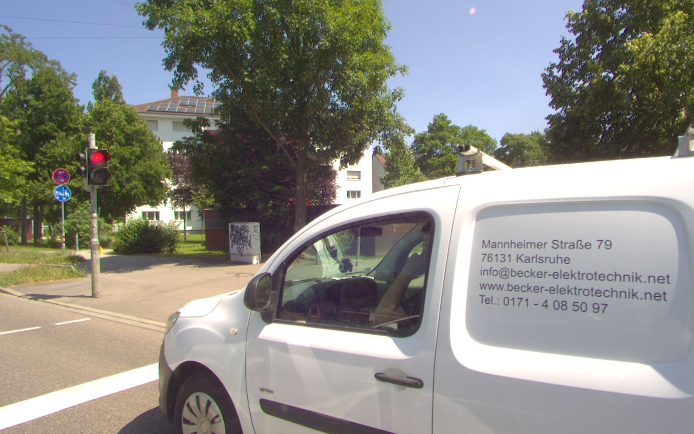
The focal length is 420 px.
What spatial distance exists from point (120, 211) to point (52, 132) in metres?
10.1

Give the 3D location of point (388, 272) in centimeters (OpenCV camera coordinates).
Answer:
(36, 46, 357)

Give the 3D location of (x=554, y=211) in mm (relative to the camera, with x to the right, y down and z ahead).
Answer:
(815, -22, 1621)

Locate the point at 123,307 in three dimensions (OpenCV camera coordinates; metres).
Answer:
(-4.17, 1.64, 7.96)

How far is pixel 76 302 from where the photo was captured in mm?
8563

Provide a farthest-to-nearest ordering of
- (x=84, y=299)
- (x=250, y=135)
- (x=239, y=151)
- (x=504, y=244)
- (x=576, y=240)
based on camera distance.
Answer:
(x=250, y=135)
(x=239, y=151)
(x=84, y=299)
(x=504, y=244)
(x=576, y=240)

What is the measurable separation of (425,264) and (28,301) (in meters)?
9.84

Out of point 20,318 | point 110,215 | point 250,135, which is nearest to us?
point 20,318

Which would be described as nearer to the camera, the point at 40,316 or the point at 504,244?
the point at 504,244

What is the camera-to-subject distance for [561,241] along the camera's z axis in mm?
1541

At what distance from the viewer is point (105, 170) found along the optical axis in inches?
353

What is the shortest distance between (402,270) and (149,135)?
3203 centimetres

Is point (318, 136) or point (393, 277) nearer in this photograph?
point (393, 277)

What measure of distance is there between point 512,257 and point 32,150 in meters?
41.4

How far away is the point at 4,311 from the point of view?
7728 mm

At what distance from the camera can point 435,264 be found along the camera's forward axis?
204cm

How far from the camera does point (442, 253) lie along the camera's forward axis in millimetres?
1783

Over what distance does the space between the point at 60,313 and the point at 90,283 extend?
339 cm

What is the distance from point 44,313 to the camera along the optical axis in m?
7.55

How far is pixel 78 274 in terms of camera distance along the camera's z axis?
38.6ft

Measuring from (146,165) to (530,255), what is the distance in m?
32.8

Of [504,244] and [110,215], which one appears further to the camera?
[110,215]

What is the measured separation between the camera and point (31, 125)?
35380mm
